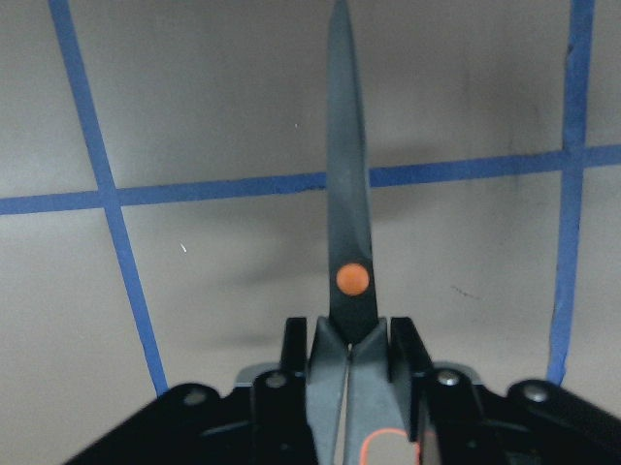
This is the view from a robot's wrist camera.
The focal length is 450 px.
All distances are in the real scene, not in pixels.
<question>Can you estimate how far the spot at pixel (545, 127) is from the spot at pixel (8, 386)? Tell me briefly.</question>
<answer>Around 34.9 cm, point to point.</answer>
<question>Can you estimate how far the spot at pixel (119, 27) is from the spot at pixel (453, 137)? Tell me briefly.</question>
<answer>Around 17.1 cm, point to point.</answer>
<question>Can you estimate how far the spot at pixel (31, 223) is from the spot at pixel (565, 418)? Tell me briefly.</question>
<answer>Around 26.8 cm, point to point.</answer>
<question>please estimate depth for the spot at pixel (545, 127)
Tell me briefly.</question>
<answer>Somewhere near 21.5 cm.</answer>
